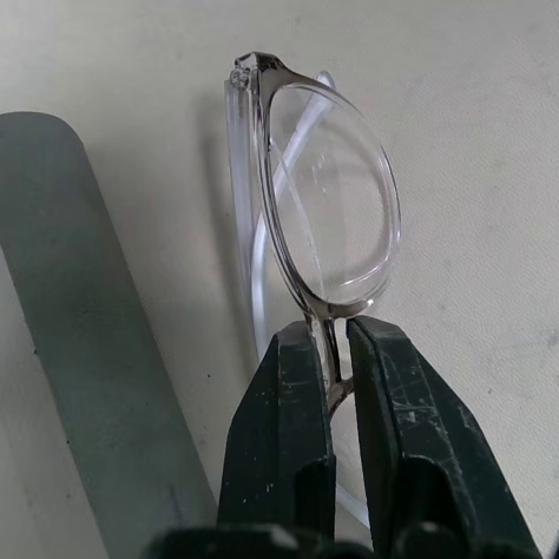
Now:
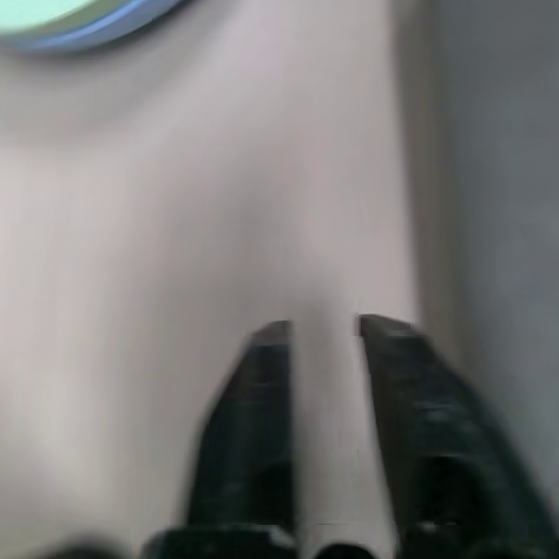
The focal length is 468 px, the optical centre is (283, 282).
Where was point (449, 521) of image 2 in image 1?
on the gripper
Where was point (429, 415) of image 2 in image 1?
on the gripper
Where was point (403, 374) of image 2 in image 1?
on the gripper
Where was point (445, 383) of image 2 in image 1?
on the gripper
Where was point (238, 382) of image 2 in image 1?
on the gripper
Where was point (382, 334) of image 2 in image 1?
on the gripper
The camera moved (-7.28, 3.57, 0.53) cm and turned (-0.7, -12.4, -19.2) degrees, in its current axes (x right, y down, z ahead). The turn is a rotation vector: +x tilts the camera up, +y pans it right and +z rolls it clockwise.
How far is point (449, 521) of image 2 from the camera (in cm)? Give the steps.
In image 1: it moves with the camera, so can't triangulate
Depth ≈ 6.4 cm
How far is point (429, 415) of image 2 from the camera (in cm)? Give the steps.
In image 1: it moves with the camera, so can't triangulate
Depth ≈ 6.7 cm
